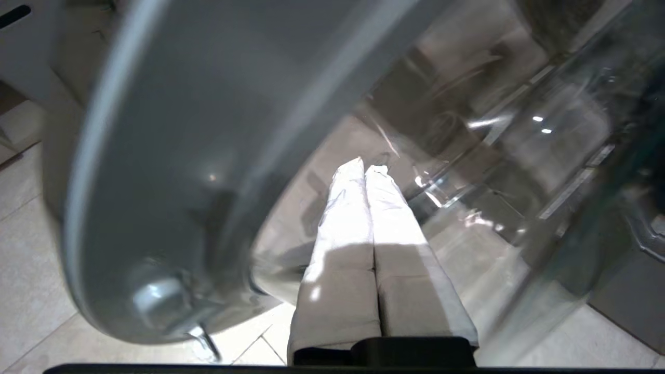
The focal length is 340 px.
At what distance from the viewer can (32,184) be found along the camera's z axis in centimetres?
94.9

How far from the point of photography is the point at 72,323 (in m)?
0.819

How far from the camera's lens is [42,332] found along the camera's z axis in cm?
81.3

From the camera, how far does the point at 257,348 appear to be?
77.3 centimetres

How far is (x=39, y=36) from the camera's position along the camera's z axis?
2.656ft

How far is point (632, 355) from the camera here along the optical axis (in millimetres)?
742
